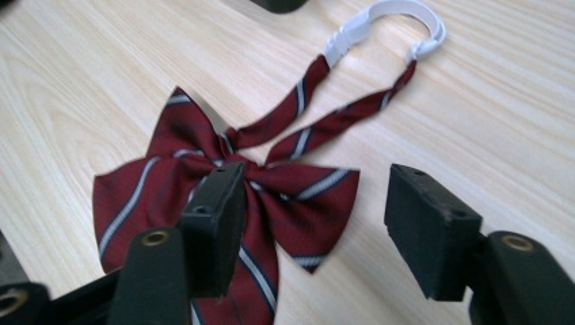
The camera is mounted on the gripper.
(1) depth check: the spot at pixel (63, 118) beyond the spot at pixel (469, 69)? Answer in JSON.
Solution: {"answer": true}
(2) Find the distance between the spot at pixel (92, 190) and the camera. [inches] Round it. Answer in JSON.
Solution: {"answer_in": 7}
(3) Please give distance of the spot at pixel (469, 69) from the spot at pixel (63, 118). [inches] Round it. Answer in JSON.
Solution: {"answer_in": 11}
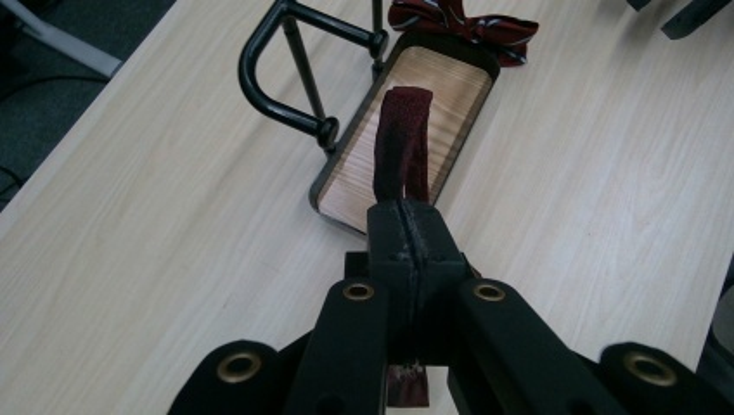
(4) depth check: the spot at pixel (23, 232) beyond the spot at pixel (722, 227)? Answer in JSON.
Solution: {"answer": true}
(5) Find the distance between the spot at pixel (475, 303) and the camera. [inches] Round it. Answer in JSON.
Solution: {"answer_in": 3}
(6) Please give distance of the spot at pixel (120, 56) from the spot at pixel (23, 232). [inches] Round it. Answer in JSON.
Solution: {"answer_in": 46}
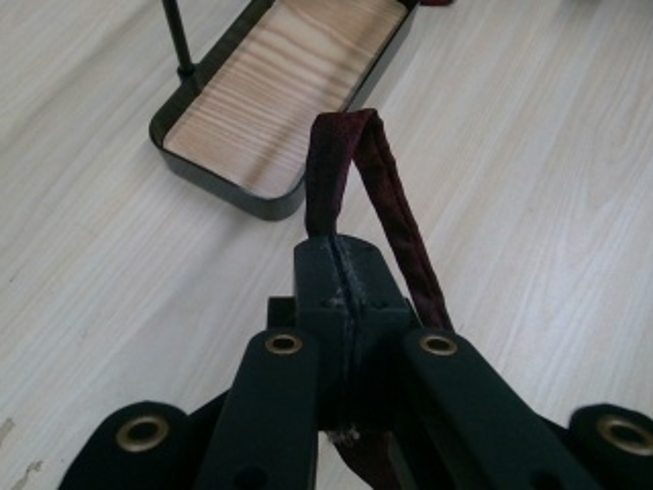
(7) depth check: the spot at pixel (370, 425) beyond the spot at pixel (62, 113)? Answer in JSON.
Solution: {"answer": false}
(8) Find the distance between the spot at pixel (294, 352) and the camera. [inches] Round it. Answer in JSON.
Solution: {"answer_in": 3}
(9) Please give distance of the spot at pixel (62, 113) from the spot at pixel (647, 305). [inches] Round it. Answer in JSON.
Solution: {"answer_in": 15}
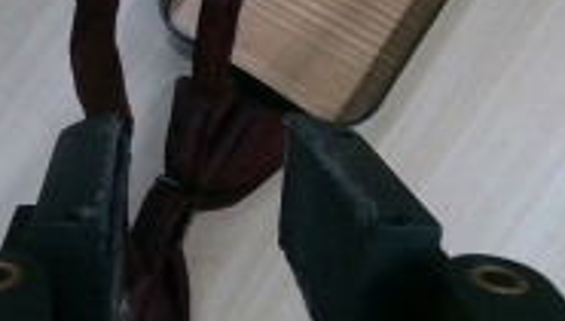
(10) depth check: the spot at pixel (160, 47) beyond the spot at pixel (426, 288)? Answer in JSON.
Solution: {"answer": true}
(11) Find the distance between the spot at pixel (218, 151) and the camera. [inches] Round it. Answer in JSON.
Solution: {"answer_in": 11}
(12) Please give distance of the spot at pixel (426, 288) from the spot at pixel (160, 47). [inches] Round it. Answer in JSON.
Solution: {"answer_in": 9}
